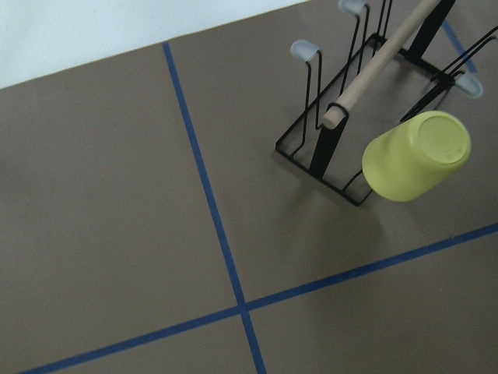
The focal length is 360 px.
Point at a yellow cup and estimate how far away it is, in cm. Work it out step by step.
Position in the image: (414, 156)
Edge pixels: (369, 183), (464, 128)
Size in the image = √((464 - 369)² + (183 - 128)²) = 110 px
True size ≈ 9.8 cm
Depth = focal length · true size / size in the image = 360 · 9.8 / 110 = 32.1 cm
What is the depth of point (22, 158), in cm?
49.5
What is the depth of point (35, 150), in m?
0.498
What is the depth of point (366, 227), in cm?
44.9
